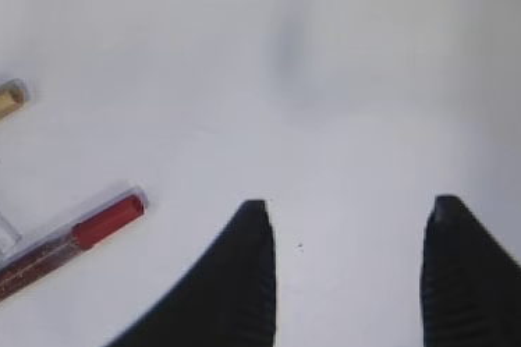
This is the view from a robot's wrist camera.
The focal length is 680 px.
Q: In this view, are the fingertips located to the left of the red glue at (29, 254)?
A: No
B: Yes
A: A: No
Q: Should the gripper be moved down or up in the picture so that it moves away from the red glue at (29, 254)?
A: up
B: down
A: A: up
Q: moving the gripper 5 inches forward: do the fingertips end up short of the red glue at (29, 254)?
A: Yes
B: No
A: A: Yes
